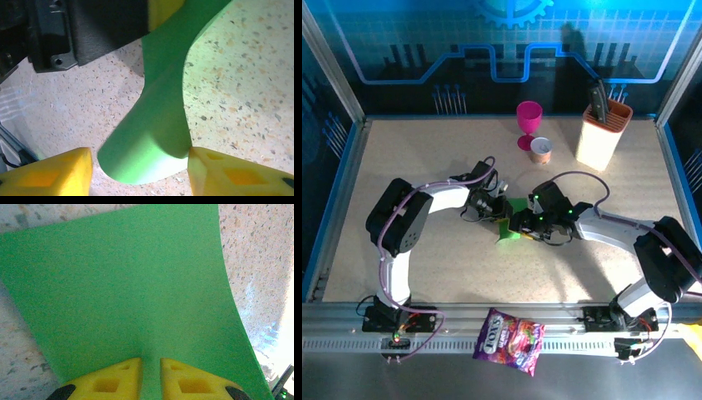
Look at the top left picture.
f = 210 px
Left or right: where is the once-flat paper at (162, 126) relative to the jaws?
right
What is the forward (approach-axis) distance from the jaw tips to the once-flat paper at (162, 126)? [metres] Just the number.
0.019
